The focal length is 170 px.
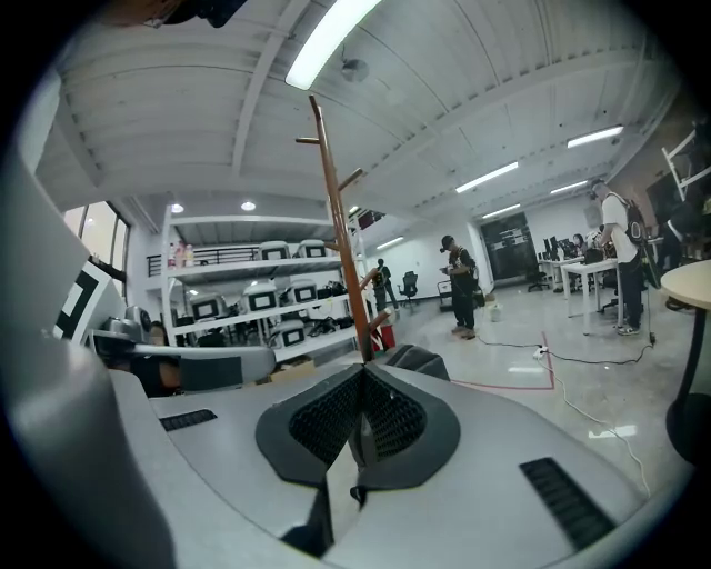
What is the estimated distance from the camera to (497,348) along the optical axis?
1.66m

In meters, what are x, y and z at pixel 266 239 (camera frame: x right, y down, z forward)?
(-1.129, -0.522, 1.788)

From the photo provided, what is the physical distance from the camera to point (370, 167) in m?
2.38

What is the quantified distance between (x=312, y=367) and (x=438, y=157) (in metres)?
3.45

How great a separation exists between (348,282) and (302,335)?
145.7 cm

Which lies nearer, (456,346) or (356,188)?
(456,346)

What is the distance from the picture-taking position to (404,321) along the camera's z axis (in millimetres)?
4156

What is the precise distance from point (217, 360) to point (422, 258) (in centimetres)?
538.0

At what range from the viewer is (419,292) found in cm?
529.2

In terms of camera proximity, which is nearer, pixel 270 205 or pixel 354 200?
pixel 270 205

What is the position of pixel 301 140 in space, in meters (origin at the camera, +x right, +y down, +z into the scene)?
(-0.204, -0.485, 0.448)

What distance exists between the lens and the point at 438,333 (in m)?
2.78

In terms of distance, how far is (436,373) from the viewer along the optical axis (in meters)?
0.37

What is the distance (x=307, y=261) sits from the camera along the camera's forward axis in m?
1.59

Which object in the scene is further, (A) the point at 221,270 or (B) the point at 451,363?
(B) the point at 451,363

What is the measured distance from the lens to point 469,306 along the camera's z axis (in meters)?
2.33

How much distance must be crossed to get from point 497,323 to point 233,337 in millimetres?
6918
